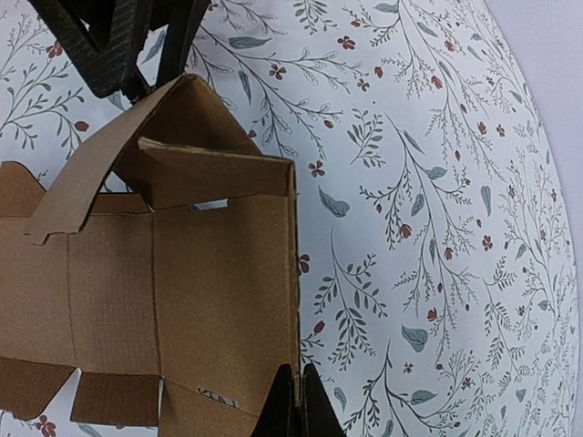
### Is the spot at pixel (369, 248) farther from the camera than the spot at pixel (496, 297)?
no

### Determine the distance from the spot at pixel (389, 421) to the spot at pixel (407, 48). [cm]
about 35 cm

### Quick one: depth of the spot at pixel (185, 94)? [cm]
about 10 cm

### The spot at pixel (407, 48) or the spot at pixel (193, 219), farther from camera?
the spot at pixel (407, 48)

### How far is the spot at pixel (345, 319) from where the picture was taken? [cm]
about 21 cm

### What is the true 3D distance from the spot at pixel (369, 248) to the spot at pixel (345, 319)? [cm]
about 5 cm

